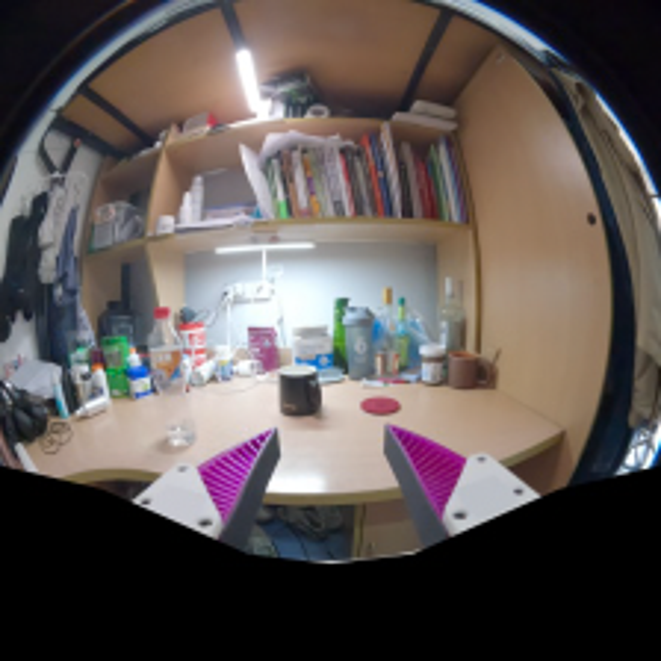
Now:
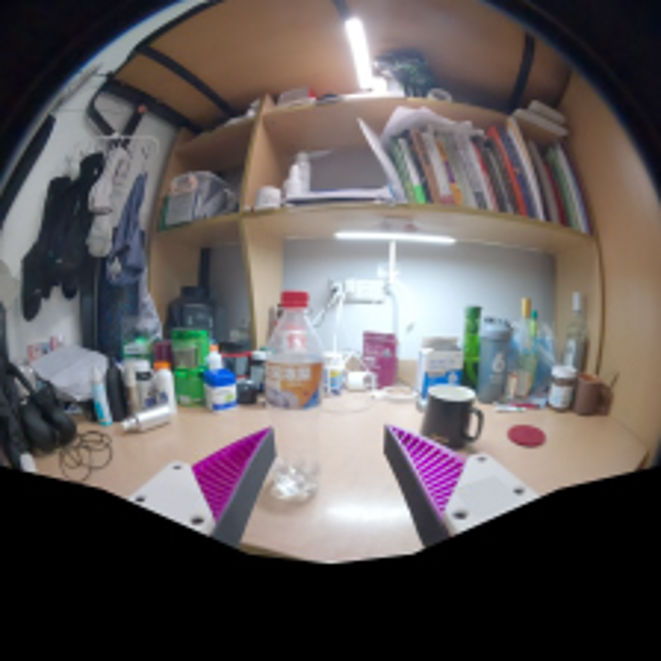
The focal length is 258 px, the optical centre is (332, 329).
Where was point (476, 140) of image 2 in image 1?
[345, 151]
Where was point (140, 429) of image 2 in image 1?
[87, 415]
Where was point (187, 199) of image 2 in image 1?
[107, 226]
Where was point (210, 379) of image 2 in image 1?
[131, 373]
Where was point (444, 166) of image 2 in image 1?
[305, 182]
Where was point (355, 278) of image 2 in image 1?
[243, 282]
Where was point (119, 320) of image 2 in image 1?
[64, 334]
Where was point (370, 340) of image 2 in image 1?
[253, 334]
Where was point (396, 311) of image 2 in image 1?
[280, 307]
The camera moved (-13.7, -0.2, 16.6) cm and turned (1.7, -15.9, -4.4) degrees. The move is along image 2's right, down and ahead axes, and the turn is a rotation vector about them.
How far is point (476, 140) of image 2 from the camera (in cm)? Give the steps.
Same point in image 1: (345, 151)
Lens distortion: too large to triangulate
Depth ≈ 47.8 cm
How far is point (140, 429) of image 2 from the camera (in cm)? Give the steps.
Same point in image 1: (87, 415)
Lens distortion: too large to triangulate
Depth ≈ 34.8 cm
